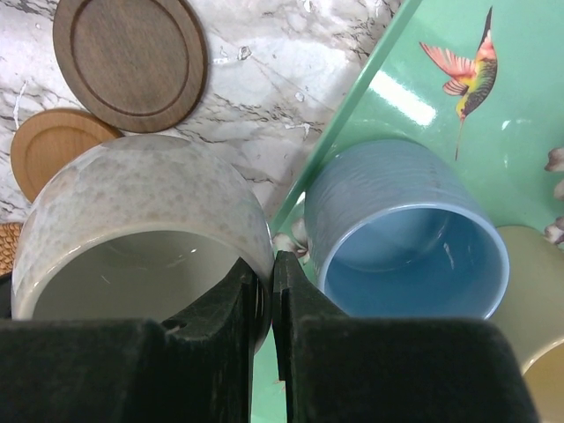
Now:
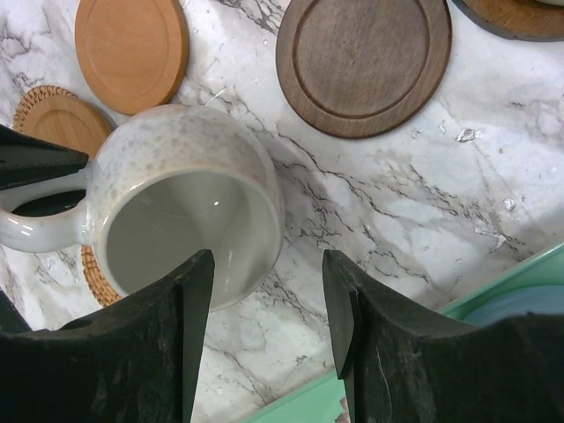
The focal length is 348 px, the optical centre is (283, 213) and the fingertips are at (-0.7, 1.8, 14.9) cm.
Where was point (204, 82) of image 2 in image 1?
[1, 84]
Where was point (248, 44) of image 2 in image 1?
[22, 33]
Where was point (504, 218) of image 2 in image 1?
[301, 109]
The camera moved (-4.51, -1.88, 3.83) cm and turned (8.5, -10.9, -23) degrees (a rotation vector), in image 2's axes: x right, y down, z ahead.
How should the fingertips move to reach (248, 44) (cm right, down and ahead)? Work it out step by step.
Same point in image 1: (22, 33)
Lens distortion: small
Without the rotation = (22, 33) rotated by (-8.5, 10.9, 23) degrees = (190, 46)
Shift in x = 190 - 248 = -58 px
Pixels from centre = 190 - 283 = -93 px
Depth = (focal length * move right - pixels from centre * move ahead) / shift = (348 * (-4.51) - (-93) * 3.83) / (-58) = (-1569.48 - (-356.19)) / (-58) = -1213.29 / (-58) = 20.9 cm
Right of the camera = (x - centre x) * depth / focal length = (248 - 283) * 20.9 / 348 = -2.1 cm
Down from the camera = (y - centre y) * depth / focal length = (44 - 213) * 20.9 / 348 = -10.1 cm
From the fingertips = (right, down, depth) - fingertips = (-2.1, -10.1, 20.9) - (-0.7, 1.8, 14.9) = (-1.4, -11.9, 6.0) cm
Between the fingers? no
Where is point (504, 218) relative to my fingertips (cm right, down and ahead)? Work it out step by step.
Same point in image 1: (301, 109)
Lens distortion: small
Without the rotation = (301, 109) rotated by (-8.5, 10.9, 23) degrees = (395, 188)
Shift in x = 395 - 504 = -109 px
Pixels from centre = 395 - 283 = 112 px
Depth = (focal length * move right - pixels from centre * move ahead) / shift = (348 * (-4.51) - 112 * 3.83) / (-109) = (-1569.48 - 428.96) / (-109) = -1998.44 / (-109) = 18.3 cm
Right of the camera ≈ 11.8 cm
Down from the camera ≈ 0.3 cm
From the fingertips = (right, down, depth) - fingertips = (11.8, 0.3, 18.3) - (-0.7, 1.8, 14.9) = (12.5, -1.5, 3.4) cm
Between the fingers? no
